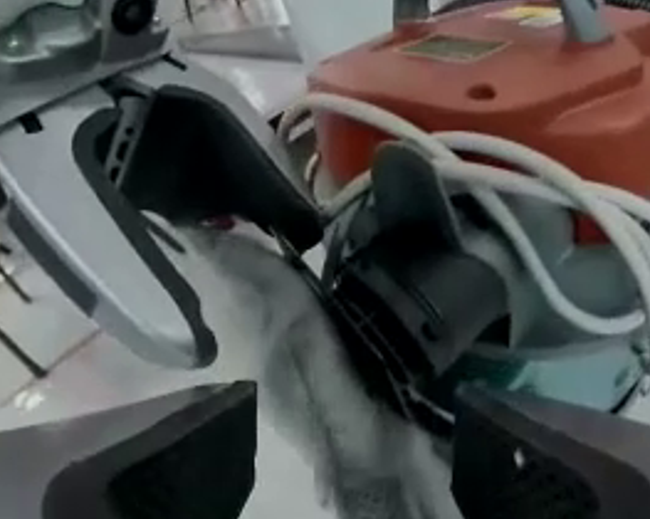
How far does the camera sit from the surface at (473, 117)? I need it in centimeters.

around 13.0 centimeters

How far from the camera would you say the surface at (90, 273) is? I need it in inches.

around 3.8 inches

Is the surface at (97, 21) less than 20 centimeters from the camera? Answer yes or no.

yes

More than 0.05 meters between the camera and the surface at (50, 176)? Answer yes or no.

yes

